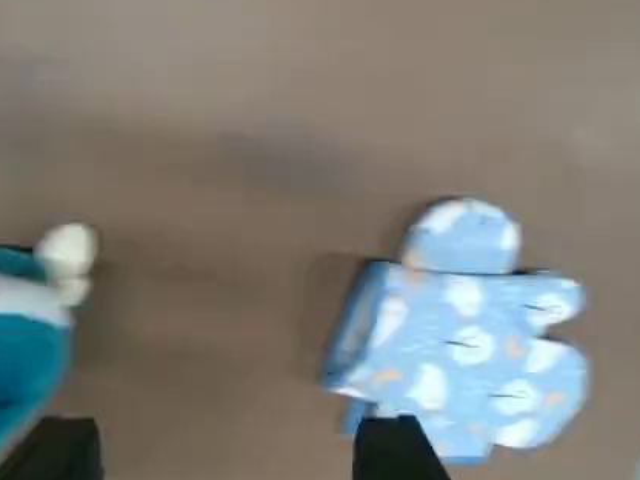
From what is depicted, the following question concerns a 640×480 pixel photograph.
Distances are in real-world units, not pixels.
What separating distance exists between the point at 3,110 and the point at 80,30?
0.081 meters

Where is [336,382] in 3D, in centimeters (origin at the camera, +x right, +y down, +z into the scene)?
(1.4, 12.6, 52.8)

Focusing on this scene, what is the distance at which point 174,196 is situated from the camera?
1.534 feet

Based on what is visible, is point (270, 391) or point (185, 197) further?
point (270, 391)

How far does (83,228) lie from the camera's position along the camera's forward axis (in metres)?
0.443

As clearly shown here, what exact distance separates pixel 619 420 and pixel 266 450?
1.278 feet

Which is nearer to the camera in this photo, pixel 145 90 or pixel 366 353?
pixel 145 90

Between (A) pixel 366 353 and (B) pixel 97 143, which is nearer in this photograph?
(B) pixel 97 143

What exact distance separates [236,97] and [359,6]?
11.9 centimetres

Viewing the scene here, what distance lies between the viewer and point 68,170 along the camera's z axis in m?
0.439

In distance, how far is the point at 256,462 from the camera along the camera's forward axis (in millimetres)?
559

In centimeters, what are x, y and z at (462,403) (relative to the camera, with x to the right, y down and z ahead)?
(13.3, 15.4, 57.0)

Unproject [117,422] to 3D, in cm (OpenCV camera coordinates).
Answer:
(-17.8, 16.1, 51.0)

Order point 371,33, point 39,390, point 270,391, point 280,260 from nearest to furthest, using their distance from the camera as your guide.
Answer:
point 39,390 < point 371,33 < point 280,260 < point 270,391

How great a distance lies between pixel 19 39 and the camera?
1.330 feet

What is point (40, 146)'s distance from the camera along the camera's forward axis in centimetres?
42.9

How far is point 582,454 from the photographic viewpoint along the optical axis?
0.668 m

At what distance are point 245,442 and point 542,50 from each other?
1.430ft

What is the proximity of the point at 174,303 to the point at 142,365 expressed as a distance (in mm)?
63

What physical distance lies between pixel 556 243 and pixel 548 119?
119 mm

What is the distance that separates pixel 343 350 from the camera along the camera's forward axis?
533mm

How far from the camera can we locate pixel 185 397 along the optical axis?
52.0 cm

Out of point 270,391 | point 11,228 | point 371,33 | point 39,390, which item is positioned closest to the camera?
point 39,390
